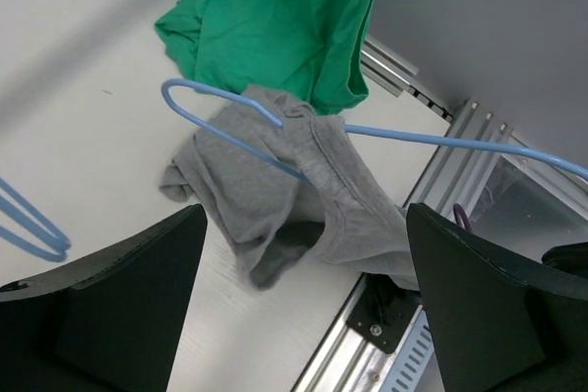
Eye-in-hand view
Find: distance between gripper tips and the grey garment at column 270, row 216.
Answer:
367 mm.
